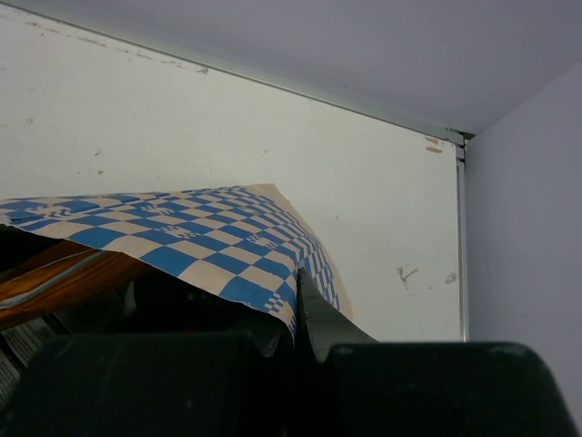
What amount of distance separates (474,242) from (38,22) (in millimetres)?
731

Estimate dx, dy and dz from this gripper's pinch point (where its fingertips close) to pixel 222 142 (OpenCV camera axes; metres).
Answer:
(-0.107, -0.134, 0.360)

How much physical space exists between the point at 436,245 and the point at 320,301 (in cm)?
49.7

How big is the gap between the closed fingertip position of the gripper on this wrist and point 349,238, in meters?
0.378

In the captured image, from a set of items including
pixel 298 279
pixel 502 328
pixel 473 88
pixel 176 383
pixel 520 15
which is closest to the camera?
pixel 176 383

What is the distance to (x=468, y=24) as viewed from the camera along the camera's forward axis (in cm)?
46.7

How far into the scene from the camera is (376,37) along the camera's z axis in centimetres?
50.2

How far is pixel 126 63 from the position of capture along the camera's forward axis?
0.507 meters

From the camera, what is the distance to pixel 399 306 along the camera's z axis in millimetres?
509

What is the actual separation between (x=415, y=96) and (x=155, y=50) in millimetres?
416

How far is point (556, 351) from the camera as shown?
43.7 centimetres

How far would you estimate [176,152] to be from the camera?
0.486 meters

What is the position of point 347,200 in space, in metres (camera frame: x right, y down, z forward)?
(0.074, -0.035, 0.538)

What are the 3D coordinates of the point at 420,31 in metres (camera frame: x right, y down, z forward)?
(0.167, -0.264, 0.485)

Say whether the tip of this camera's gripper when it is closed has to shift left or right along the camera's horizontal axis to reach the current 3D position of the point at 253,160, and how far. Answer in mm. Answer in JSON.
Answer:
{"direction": "left", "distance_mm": 63}

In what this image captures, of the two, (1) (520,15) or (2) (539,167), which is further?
(2) (539,167)

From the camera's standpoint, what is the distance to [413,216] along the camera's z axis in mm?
563

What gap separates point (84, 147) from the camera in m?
0.453

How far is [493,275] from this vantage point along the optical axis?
1.813 feet

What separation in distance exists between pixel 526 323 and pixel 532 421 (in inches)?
21.72

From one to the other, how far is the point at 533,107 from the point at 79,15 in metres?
0.697

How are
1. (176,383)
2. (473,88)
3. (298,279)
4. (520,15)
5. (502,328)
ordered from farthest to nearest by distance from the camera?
(473,88)
(502,328)
(520,15)
(298,279)
(176,383)

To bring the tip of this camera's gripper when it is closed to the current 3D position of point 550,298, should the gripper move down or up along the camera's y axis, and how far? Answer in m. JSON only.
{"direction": "down", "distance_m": 0.078}

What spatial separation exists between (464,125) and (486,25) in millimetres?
204

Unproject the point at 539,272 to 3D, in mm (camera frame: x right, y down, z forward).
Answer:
(329, 66, 482)

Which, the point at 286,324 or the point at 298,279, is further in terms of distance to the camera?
the point at 298,279

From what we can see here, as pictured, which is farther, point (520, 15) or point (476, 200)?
point (476, 200)
